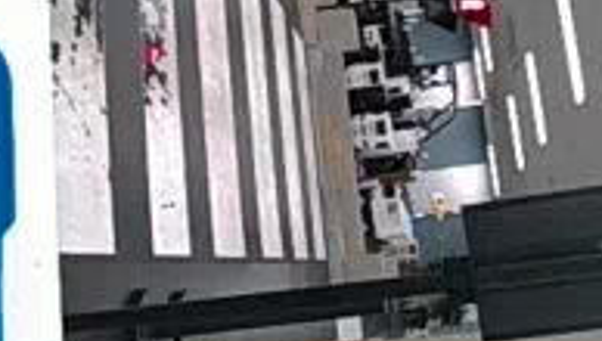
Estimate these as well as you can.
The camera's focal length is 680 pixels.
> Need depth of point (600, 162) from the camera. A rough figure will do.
approximately 507cm
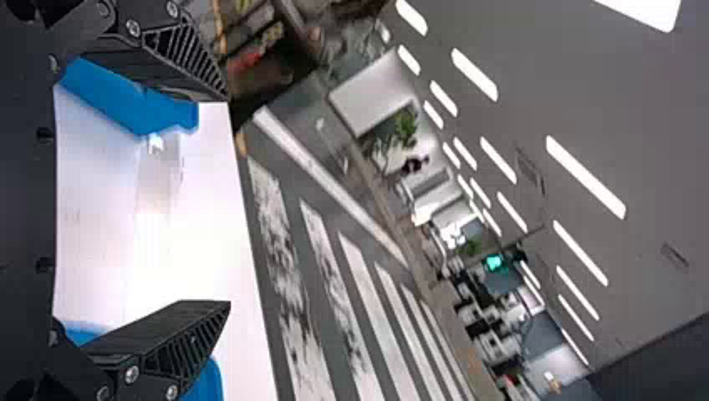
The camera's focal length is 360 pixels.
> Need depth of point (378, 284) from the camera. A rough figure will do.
approximately 413cm
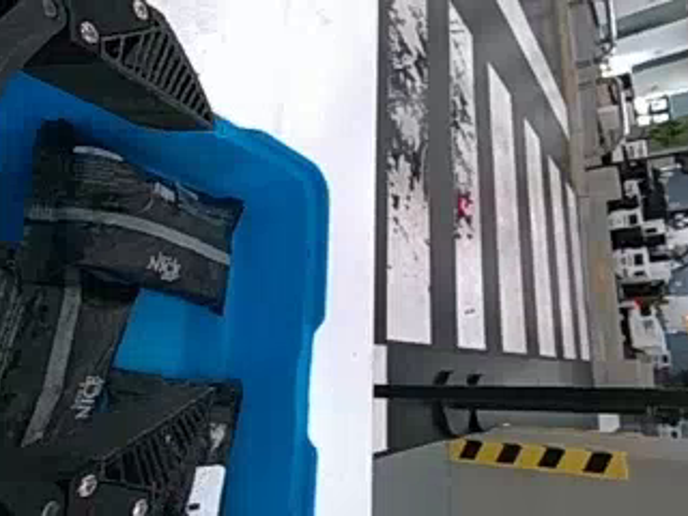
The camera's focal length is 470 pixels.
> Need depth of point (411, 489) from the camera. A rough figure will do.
approximately 198cm
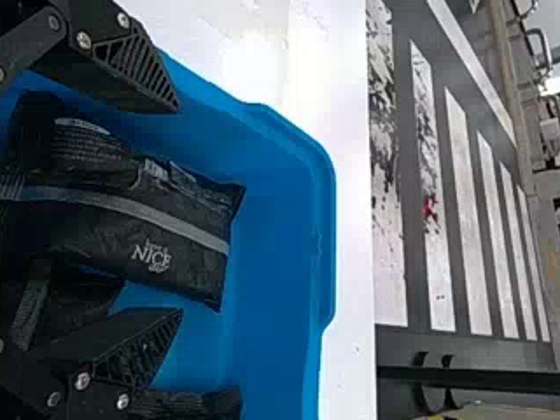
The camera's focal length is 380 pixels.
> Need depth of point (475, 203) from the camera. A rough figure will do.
approximately 347cm
